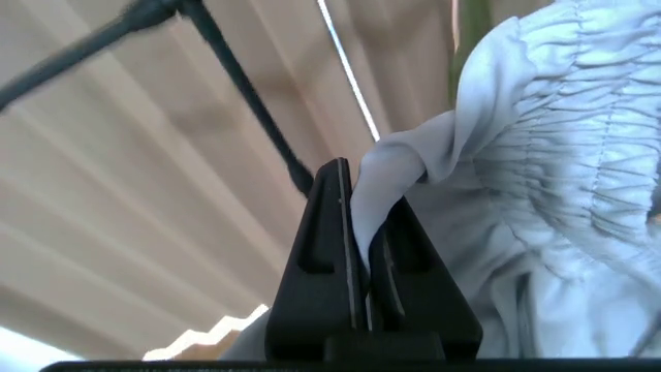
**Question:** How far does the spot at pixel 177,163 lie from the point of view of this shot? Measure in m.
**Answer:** 0.692

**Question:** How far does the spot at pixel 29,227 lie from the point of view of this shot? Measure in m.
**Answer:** 0.747

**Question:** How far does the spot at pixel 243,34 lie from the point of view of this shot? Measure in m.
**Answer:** 0.548

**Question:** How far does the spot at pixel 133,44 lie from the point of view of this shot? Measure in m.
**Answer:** 0.535

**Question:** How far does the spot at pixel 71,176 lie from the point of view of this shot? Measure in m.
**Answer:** 0.674

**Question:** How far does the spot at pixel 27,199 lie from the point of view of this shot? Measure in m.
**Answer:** 0.697

